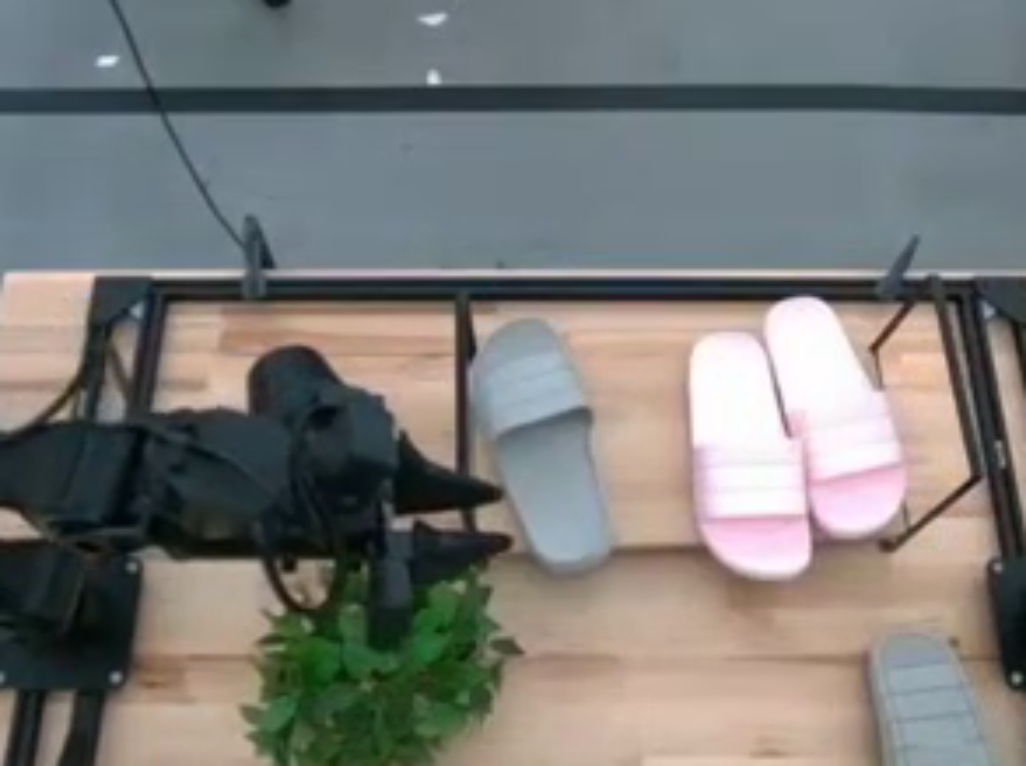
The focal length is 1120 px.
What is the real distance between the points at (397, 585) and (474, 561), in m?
0.09
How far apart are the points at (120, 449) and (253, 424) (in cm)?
10.6
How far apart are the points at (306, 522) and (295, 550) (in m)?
0.02
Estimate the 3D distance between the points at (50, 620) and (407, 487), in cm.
36.3
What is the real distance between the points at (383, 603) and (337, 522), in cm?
6.5
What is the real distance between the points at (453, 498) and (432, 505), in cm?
1.6
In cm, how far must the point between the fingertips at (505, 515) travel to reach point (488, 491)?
2.2
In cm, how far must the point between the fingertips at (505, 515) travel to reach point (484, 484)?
2.6
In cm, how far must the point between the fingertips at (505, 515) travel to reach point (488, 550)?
3.3
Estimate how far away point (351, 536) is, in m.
0.69
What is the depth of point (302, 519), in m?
0.68
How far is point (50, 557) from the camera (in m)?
0.90
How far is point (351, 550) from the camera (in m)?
0.69
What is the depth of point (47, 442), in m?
0.66
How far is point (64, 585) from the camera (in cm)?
91.2
